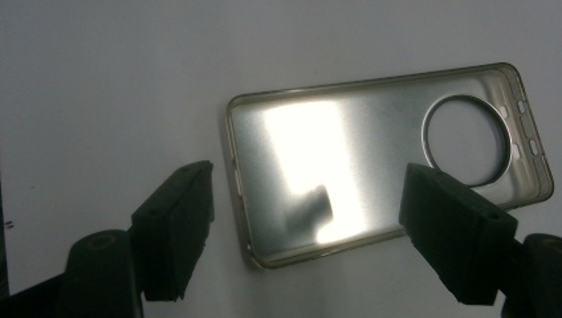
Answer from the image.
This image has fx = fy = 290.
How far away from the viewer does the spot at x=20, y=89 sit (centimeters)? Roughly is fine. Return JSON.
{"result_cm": 12}
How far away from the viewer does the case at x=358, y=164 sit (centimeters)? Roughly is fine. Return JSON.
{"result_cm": 15}
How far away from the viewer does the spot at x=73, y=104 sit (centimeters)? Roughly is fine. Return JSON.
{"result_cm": 13}
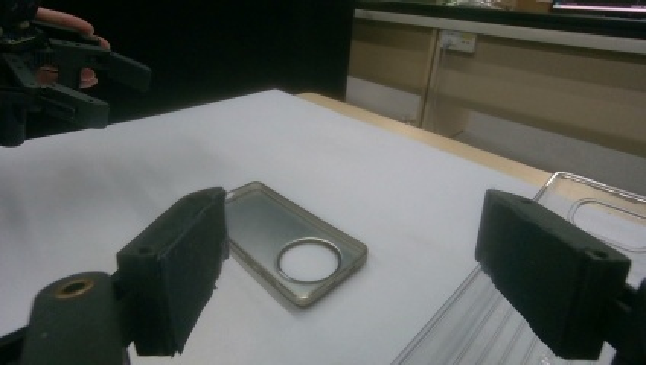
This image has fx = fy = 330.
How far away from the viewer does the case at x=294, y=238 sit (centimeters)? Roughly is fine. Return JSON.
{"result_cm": 31}
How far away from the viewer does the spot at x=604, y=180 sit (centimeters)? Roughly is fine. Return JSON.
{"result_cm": 175}
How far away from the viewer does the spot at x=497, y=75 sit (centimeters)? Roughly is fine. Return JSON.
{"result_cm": 152}
